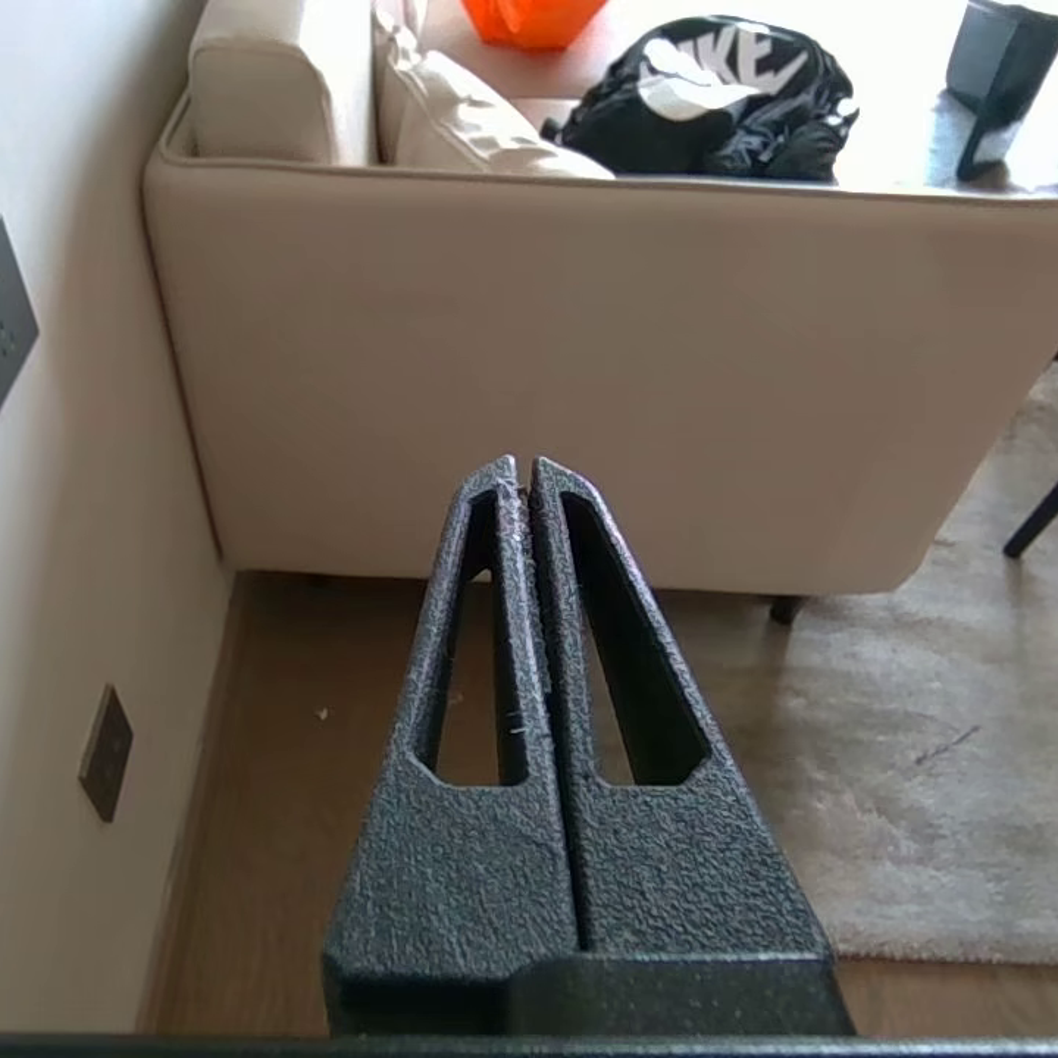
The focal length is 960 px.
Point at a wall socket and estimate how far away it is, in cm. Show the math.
Position in the image: (110, 736)
Edges: (94, 806), (120, 701)
Size in pixels = √((120 - 94)² + (806 - 701)²) = 108 px
Real size ≈ 8.6 cm
Depth = focal length × real size / size in pixels = 960 × 8.6 / 108 = 76.4 cm
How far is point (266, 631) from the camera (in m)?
1.294
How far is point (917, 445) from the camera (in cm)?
98.4
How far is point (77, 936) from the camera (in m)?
0.729
